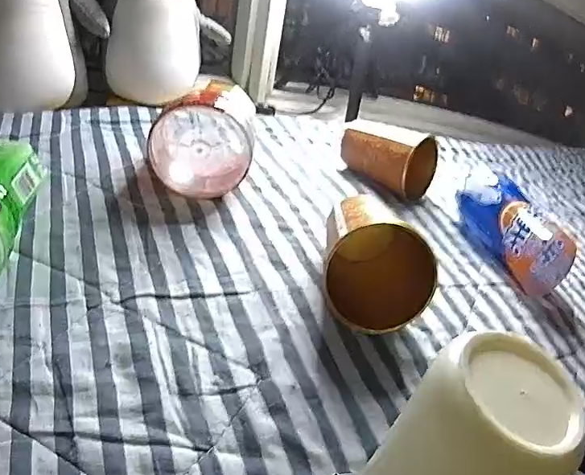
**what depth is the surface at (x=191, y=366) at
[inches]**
approximately 10.0 in

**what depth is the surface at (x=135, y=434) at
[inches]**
approximately 8.1 in

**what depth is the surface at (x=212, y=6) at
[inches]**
approximately 26.5 in

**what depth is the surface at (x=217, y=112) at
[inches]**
approximately 14.8 in

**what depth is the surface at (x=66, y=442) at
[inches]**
approximately 7.6 in

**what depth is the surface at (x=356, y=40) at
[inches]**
approximately 26.2 in

